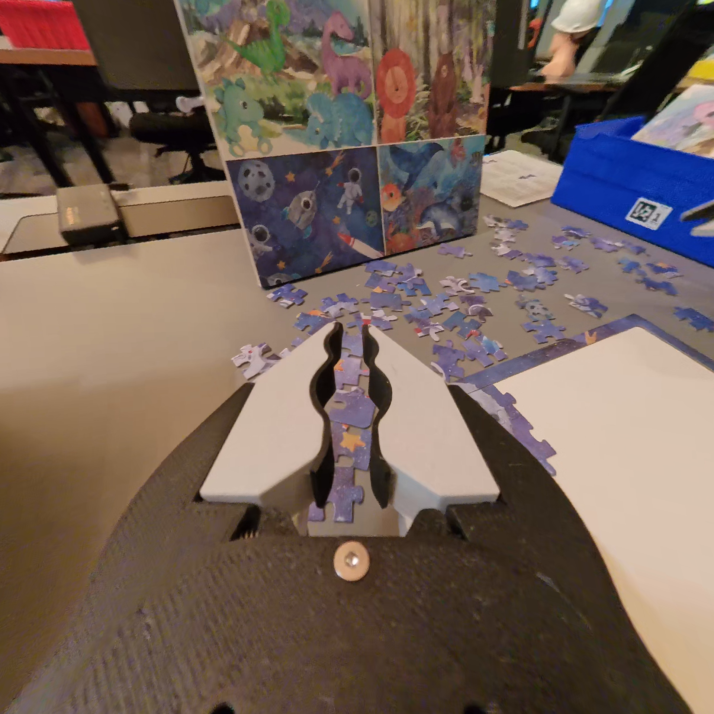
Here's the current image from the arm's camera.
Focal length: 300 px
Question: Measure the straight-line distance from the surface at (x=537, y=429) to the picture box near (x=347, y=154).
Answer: Roughly 0.294 m.

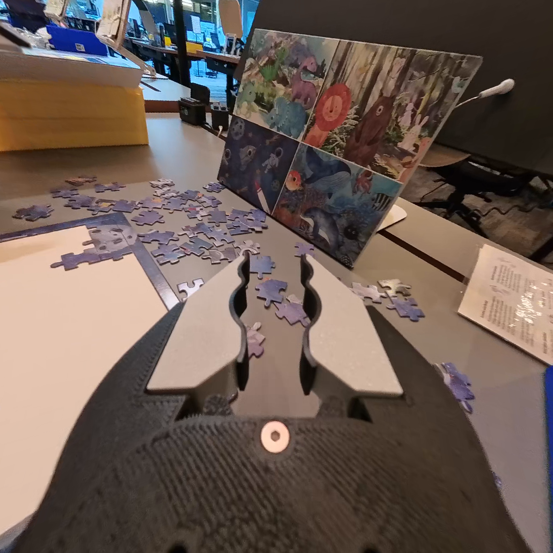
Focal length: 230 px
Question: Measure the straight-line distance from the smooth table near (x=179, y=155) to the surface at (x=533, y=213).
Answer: Roughly 3.621 m.

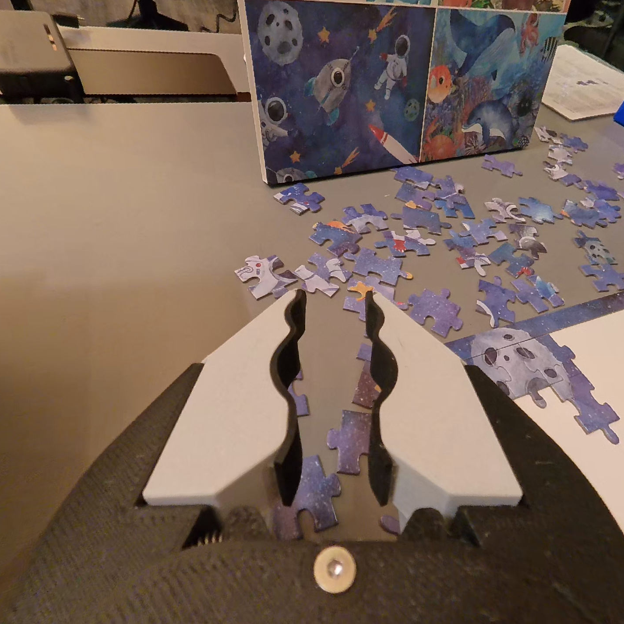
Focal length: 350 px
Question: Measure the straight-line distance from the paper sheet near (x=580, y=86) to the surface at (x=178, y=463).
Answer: Roughly 0.729 m.

